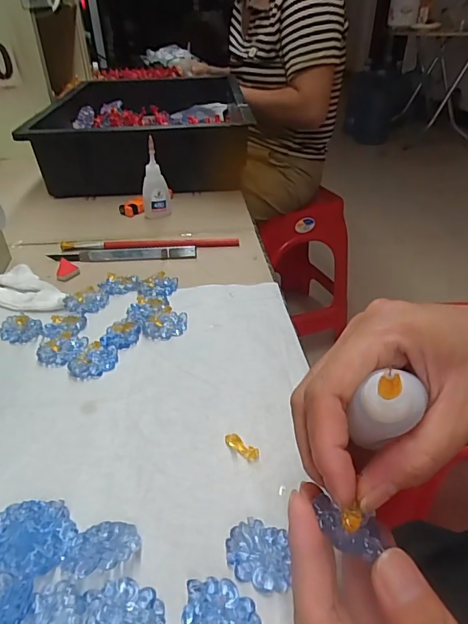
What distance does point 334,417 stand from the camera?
0.511 ft

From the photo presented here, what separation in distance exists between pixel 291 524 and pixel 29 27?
791 mm

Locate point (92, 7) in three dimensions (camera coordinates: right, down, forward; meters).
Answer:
(-0.525, -1.125, 1.666)

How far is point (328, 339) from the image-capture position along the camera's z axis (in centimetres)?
139.5

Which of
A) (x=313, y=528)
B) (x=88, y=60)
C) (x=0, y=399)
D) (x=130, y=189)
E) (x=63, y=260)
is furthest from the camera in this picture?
(x=88, y=60)

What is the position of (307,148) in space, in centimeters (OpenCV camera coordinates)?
(18.3, -40.5, 110.8)

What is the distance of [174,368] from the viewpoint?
32.5cm

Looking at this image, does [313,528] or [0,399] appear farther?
[0,399]

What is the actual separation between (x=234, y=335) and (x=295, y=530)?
0.214m

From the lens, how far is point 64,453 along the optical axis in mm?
263

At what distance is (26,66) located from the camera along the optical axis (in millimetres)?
692

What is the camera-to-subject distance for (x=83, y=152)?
56.3cm

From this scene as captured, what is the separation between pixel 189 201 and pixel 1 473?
443 millimetres

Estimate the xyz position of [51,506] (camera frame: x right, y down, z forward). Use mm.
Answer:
(-97, 103, 225)

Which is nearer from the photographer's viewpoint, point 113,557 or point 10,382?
point 113,557

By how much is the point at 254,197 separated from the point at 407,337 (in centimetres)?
97.0

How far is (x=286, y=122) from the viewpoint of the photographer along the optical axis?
3.374 ft

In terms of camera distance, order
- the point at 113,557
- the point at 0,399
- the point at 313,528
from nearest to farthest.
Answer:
1. the point at 313,528
2. the point at 113,557
3. the point at 0,399

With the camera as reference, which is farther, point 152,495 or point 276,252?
point 276,252

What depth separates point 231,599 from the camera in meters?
0.194

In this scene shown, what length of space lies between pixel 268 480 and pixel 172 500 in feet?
0.181

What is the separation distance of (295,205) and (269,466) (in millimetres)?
1004

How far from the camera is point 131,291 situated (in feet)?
1.343
